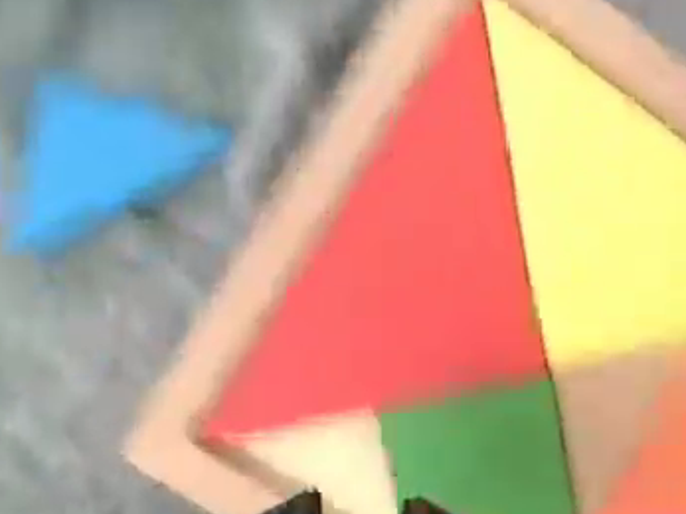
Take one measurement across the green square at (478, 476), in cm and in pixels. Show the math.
Actual span ~ 3.4 cm
Edges: (398, 494), (564, 457)
Span in pixels = sqrt((564 - 398)**2 + (494 - 457)**2) = 170 px
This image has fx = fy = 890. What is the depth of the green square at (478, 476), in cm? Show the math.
Distance = focal length * actual span / span in pixels = 890 * 3.4 / 170 = 17.8 cm
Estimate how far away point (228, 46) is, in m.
0.17
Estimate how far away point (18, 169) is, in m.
0.17
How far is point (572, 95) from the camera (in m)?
0.17
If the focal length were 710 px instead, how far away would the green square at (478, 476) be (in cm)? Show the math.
Distance = focal length * actual span / span in pixels = 710 * 3.4 / 170 = 14.2 cm
